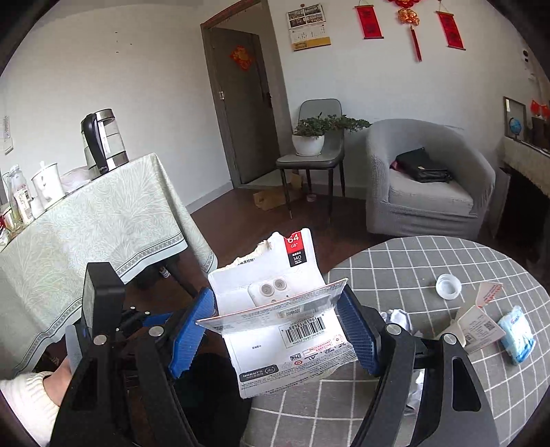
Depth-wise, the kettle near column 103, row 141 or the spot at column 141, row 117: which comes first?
The kettle near column 103, row 141
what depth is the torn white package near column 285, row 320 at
0.115 m
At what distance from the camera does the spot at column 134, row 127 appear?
1.316 m
